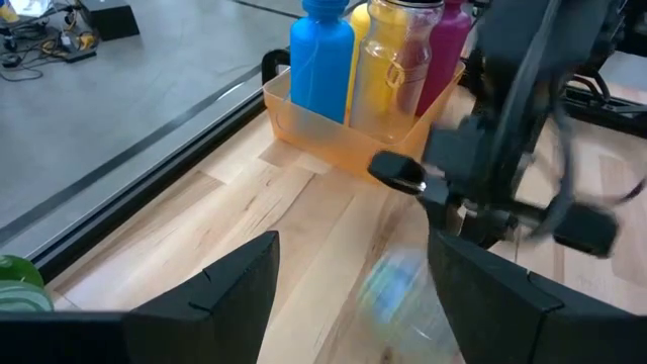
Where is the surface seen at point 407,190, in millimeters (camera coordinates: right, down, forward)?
(77, 5, 311)

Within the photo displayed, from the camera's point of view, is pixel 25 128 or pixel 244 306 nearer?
pixel 244 306

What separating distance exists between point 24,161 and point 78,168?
0.280 metres

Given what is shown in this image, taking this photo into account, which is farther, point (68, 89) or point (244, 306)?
point (68, 89)

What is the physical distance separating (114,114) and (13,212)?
0.750 meters

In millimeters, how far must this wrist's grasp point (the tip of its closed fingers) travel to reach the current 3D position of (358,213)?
246

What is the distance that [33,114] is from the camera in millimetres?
1858

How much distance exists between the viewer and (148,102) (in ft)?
6.573

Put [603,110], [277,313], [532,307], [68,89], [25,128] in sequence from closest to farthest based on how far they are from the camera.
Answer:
[532,307]
[277,313]
[603,110]
[25,128]
[68,89]

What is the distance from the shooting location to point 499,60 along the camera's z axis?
19.4 centimetres

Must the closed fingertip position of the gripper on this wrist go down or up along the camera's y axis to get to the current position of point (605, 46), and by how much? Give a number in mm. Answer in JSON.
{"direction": "up", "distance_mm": 117}

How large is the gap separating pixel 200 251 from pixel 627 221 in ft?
1.525

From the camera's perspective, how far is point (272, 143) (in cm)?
42.9

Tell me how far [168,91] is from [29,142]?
771 mm

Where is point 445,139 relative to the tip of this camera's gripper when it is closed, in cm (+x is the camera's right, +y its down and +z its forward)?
(7.1, -5.1, 11.3)

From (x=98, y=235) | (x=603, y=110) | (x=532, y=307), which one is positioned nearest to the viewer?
(x=532, y=307)

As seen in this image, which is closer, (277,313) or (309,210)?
(277,313)

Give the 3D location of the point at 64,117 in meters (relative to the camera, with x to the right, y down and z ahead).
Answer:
(-1.506, -0.388, 1.861)

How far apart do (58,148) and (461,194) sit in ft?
6.794

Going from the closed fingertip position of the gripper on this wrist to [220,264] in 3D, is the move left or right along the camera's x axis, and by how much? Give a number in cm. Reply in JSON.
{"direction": "left", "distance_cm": 3.5}

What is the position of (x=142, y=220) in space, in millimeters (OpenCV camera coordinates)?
(-186, 36, 329)

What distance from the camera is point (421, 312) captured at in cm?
28.1

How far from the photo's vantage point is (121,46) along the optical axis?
98.50 inches

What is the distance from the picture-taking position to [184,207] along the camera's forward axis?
344 millimetres

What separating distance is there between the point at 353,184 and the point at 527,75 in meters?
0.226

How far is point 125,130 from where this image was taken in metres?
1.802

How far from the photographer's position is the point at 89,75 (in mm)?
2187
